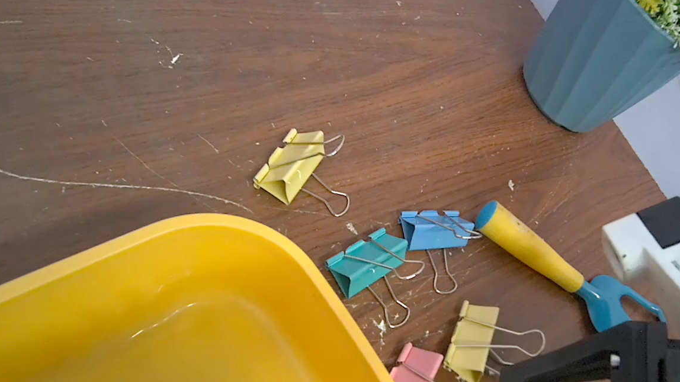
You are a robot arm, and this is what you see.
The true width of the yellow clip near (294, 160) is 1.1 in.
